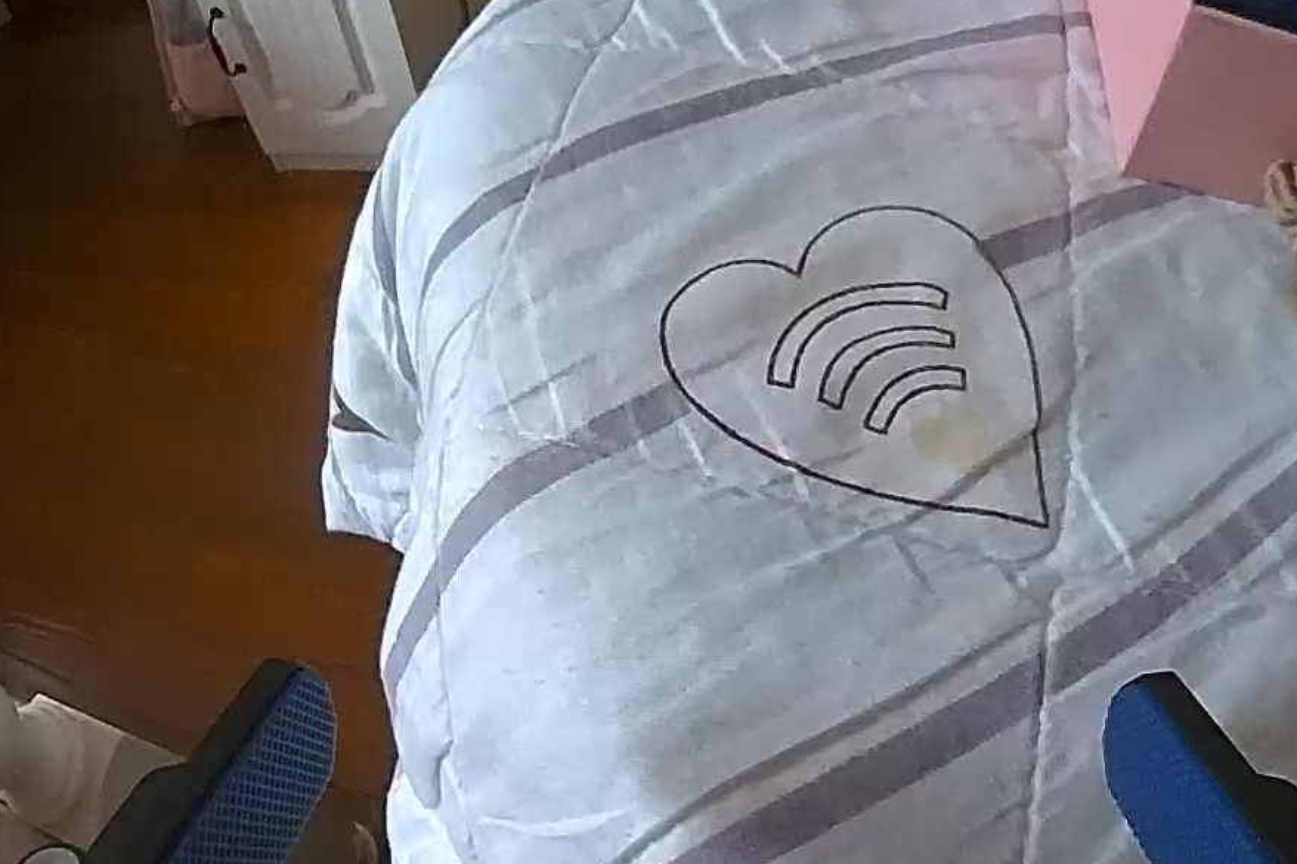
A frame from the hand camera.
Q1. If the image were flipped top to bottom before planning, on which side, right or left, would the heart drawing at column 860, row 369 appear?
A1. Right.

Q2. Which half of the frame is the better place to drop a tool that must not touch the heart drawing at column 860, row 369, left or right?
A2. Left.

